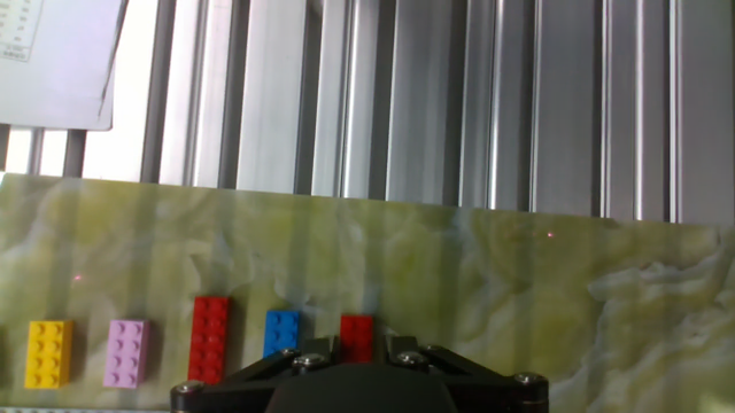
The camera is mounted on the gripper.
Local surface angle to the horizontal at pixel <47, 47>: 2°
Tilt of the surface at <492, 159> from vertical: 90°
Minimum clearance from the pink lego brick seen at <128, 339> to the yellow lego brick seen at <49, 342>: 2.0 centimetres
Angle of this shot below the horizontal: 84°
